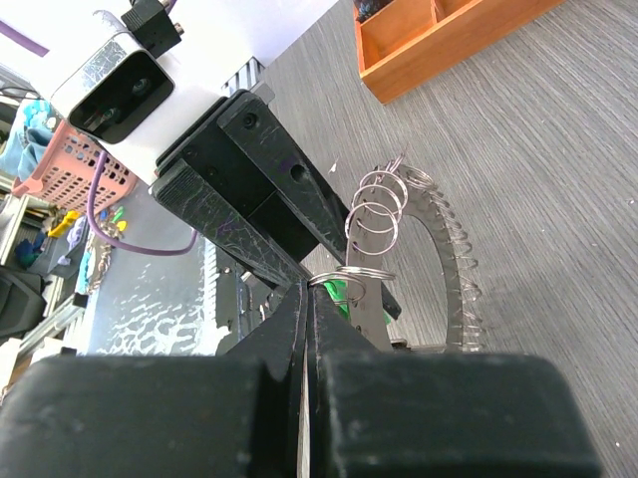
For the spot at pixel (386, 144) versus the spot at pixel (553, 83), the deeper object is the spot at pixel (386, 144).
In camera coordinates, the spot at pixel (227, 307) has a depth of 47.7 centimeters.
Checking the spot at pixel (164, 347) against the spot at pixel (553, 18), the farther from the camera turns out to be the spot at pixel (164, 347).
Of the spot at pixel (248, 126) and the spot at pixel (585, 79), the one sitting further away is the spot at pixel (585, 79).
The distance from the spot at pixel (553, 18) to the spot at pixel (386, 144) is 18.1 centimeters.
